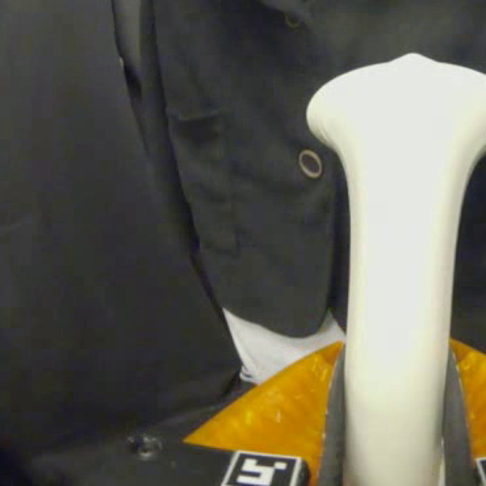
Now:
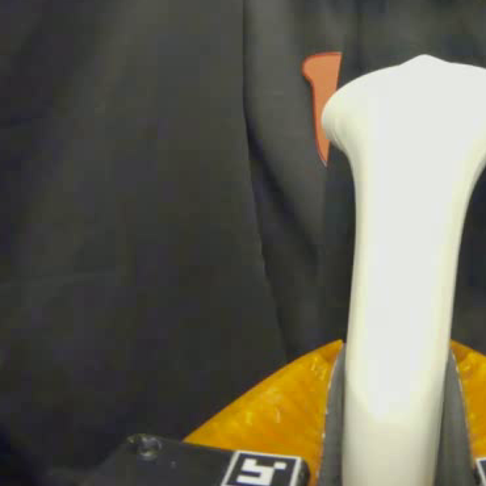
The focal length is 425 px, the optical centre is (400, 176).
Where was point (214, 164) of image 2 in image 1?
[98, 103]
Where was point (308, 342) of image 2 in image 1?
[217, 264]
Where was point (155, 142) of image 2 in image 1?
[47, 91]
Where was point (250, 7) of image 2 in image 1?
out of view
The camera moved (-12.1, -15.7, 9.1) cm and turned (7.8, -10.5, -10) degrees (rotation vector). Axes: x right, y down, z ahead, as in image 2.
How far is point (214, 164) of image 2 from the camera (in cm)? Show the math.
In image 1: (98, 103)
Lens distortion: too large to triangulate
Depth by eye ≈ 83.8 cm
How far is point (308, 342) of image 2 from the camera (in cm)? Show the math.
In image 1: (217, 264)
Lens distortion: too large to triangulate
Depth by eye ≈ 107.0 cm
